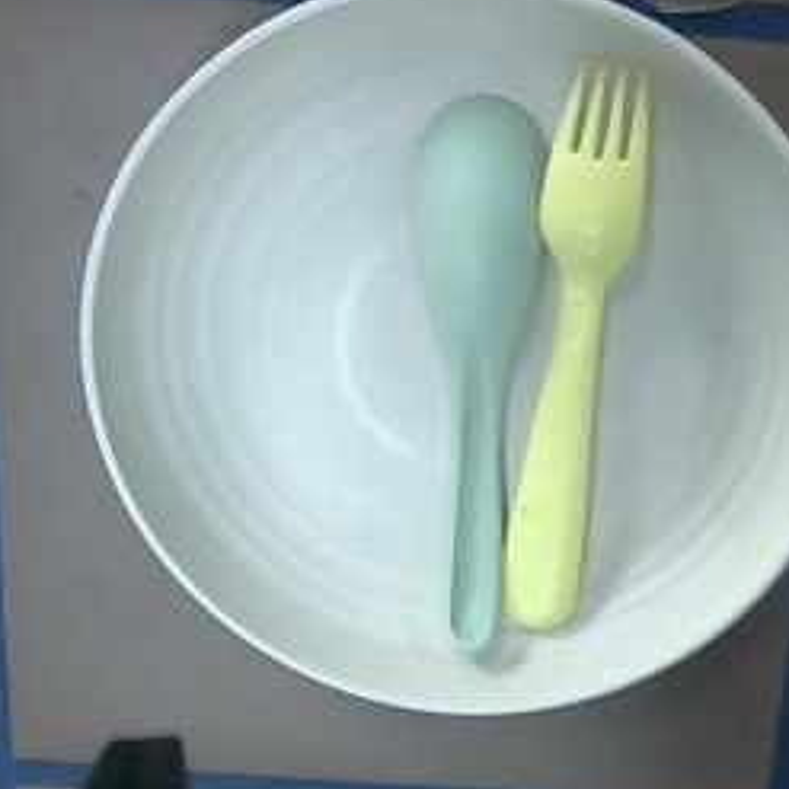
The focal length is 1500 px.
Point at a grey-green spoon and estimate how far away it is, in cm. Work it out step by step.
Location: (483, 145)
Opposite edges: (477, 97), (477, 653)
Size in the image = 653 - 97 = 556 px
Physical size ≈ 15.1 cm
Distance from the camera = focal length * physical size / size in the image = 1500 * 15.1 / 556 = 40.7 cm
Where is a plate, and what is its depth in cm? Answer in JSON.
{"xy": [263, 378], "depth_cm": 40.7}
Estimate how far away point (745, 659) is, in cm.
44.2
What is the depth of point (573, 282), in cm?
38.7
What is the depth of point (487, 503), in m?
0.411
